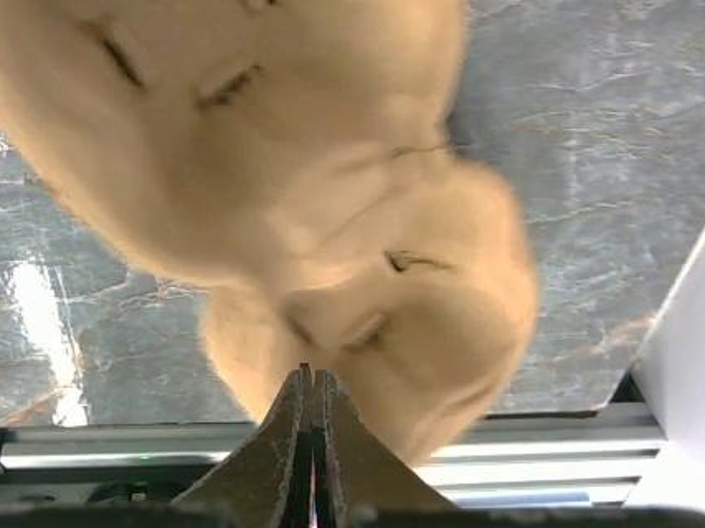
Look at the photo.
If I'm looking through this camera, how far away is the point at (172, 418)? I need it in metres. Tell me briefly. It's 0.328 m away.
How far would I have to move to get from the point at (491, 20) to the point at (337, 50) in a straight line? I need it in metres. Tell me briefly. About 0.057 m apart.
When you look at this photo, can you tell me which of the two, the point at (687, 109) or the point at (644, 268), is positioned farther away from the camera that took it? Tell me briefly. I think the point at (644, 268).
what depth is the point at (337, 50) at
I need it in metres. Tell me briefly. Around 0.198 m.
